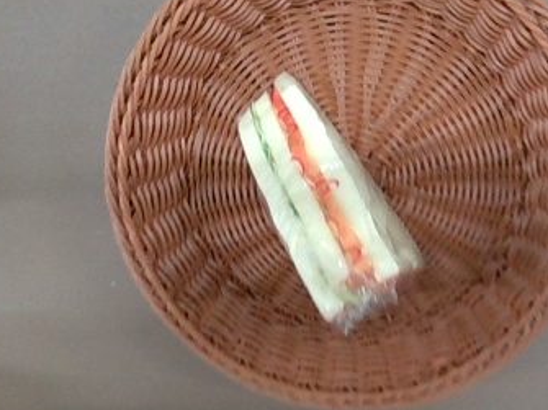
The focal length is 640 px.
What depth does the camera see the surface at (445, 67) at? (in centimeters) 38.5 cm
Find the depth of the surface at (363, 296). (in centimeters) 30.7 cm
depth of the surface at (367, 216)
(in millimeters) 318 mm
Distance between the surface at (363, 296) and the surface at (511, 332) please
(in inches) 5.0 in
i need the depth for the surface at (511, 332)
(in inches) 14.7 in
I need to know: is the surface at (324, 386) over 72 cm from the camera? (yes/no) No
